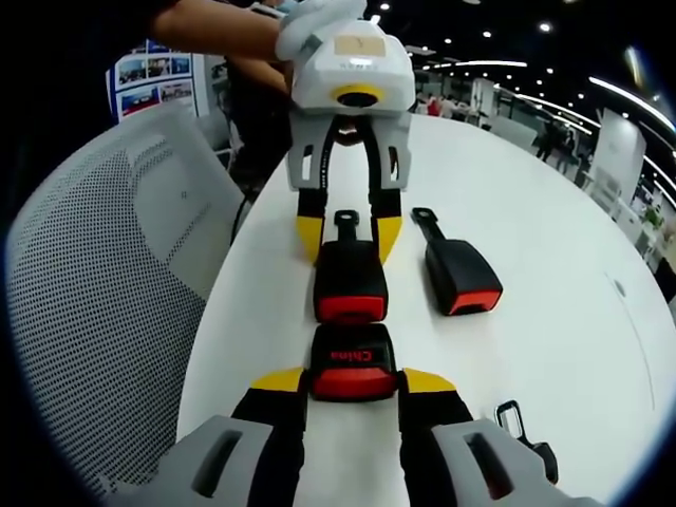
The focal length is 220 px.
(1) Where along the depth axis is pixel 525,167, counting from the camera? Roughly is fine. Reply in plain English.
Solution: Somewhere near 0.54 m.
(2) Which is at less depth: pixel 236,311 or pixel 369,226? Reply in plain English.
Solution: The closer one is pixel 236,311.
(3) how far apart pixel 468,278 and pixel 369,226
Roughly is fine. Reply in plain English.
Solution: Around 0.13 m.
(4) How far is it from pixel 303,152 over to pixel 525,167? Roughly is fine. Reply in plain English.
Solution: 0.81 m or so.
